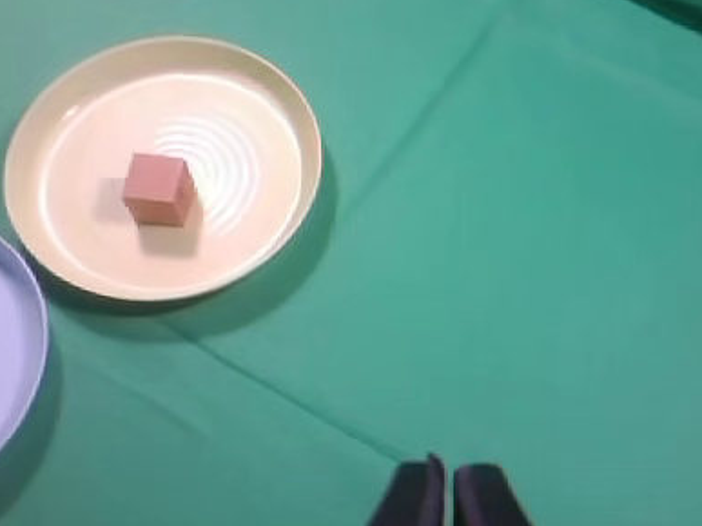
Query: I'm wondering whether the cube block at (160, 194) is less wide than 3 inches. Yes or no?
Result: yes
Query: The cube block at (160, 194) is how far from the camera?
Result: The distance between the lens and the cube block at (160, 194) is 20.6 inches.
